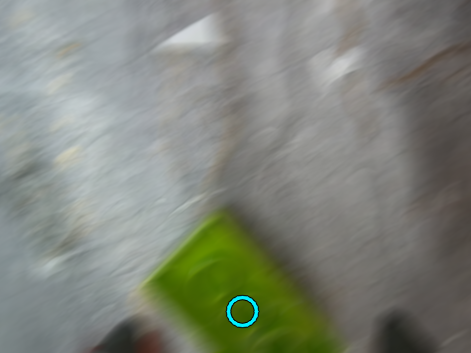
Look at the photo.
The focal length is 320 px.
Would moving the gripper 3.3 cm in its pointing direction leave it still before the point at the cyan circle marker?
no

